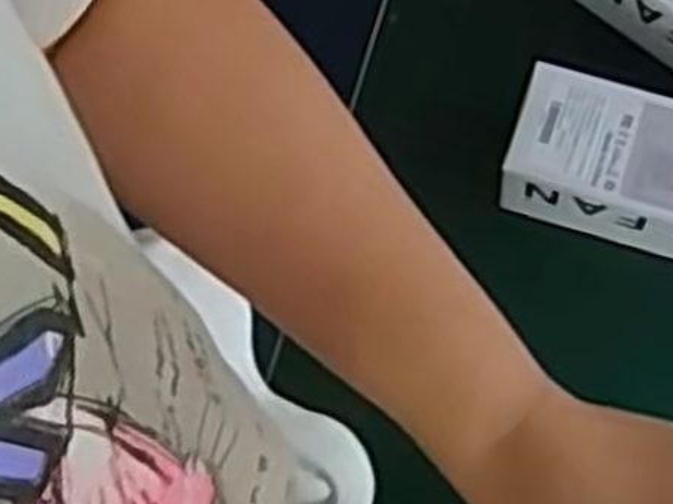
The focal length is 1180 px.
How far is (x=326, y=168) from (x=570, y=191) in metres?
0.214

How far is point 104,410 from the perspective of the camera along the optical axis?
0.225 meters

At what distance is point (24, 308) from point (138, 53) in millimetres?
183

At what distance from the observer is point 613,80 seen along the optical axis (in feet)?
1.866

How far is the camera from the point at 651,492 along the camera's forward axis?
0.370 meters

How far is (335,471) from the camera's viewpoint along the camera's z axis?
518 mm

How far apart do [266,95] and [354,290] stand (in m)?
0.068

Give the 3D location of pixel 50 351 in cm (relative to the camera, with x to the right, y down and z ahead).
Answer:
(-4.8, 1.6, 21.1)

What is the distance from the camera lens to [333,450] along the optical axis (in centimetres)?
52.2

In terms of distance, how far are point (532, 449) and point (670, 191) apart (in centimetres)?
21.8

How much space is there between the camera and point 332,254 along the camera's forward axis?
1.243 ft

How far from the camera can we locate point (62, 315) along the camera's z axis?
216 mm

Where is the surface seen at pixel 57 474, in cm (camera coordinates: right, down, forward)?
(-4.6, 3.7, 20.9)

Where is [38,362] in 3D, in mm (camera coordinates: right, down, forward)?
(-49, 18, 208)

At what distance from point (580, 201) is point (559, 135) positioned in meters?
0.034

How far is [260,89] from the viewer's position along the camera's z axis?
381 mm

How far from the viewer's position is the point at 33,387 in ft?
0.679
